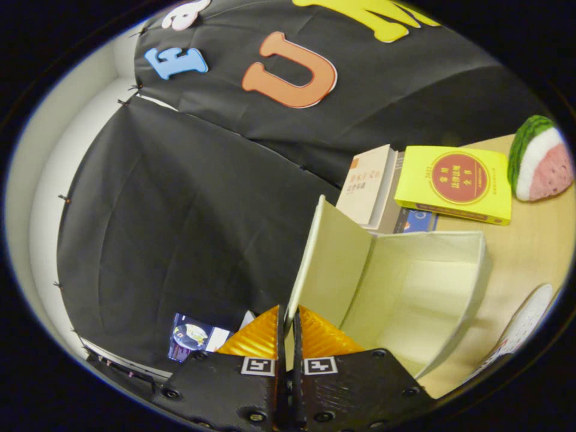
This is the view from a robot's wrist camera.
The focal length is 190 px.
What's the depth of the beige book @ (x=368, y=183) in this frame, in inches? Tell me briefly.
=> Somewhere near 19.4 inches.
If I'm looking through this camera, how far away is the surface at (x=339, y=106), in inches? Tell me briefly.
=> Around 20.3 inches.
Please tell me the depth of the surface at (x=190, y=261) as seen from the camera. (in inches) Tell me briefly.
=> Roughly 32.7 inches from the viewpoint.
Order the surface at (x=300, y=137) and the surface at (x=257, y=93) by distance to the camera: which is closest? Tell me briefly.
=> Looks like the surface at (x=257, y=93).
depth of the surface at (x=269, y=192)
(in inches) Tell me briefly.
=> 34.7 inches.
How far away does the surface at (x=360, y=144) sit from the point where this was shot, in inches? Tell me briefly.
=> Roughly 24.9 inches.
